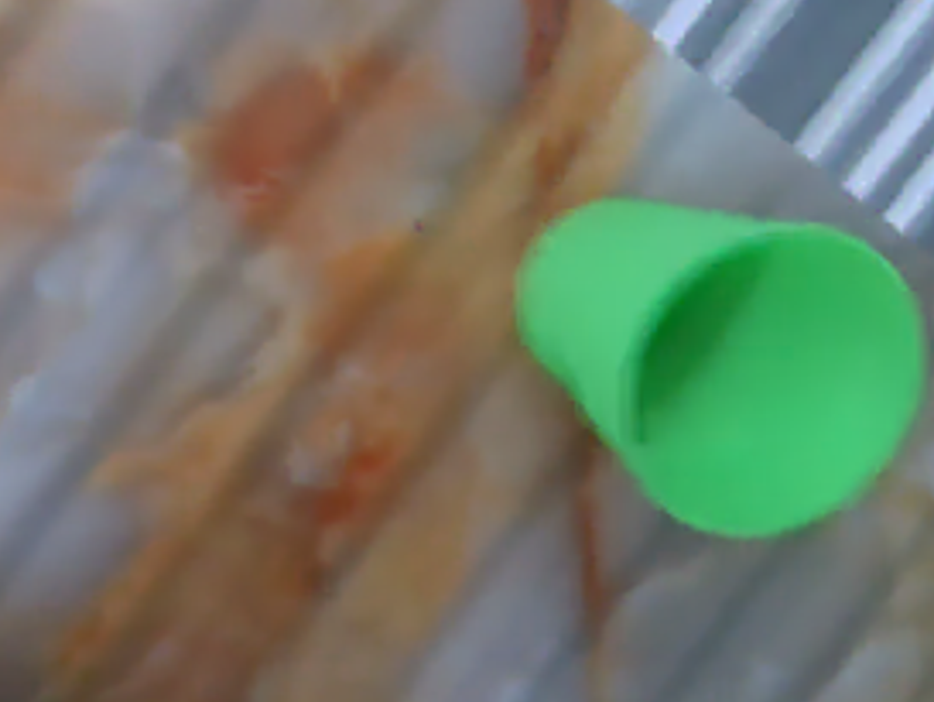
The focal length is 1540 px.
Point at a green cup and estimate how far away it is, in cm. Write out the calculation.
Position in the image: (720, 327)
Opposite edges: (529, 345), (919, 401)
Size in pixels = sqrt((919 - 529)**2 + (401 - 345)**2) = 394 px
Actual size ~ 9.8 cm
Distance from the camera = focal length * actual size / size in pixels = 1540 * 9.8 / 394 = 38.3 cm
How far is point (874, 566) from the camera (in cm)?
48.7
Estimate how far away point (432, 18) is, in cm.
40.2
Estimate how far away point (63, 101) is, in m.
0.380
